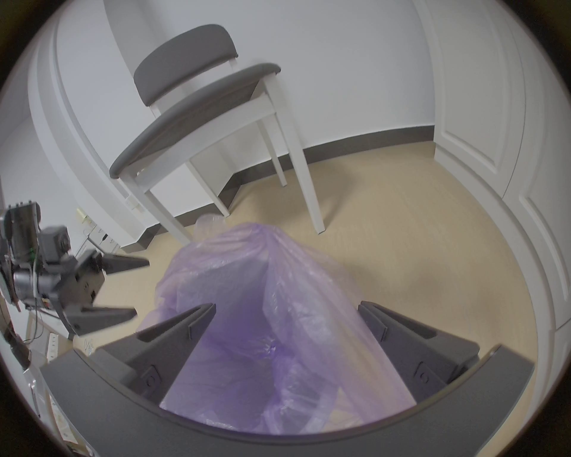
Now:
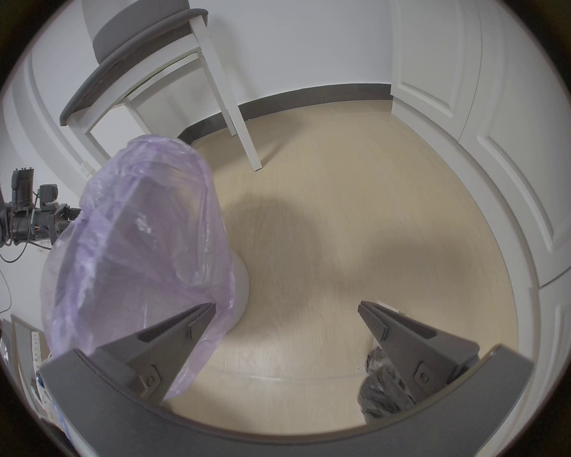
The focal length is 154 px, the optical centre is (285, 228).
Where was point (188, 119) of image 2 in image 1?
[236, 165]
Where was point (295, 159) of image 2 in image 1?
[356, 222]
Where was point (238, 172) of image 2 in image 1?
[300, 232]
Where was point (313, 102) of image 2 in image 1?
[357, 150]
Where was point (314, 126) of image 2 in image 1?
[365, 180]
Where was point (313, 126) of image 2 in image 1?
[365, 181]
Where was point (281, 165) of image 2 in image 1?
[343, 228]
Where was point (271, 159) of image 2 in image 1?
[331, 220]
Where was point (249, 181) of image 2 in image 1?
[314, 244]
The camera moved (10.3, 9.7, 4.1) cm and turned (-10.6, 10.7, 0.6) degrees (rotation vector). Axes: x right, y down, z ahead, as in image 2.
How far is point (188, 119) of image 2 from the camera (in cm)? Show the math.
Match in image 1: (236, 165)
Lens distortion: too large to triangulate
Depth by eye ≈ 66.7 cm
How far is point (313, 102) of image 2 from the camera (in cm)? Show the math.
Match in image 1: (357, 150)
Lens distortion: too large to triangulate
Depth by eye ≈ 65.6 cm
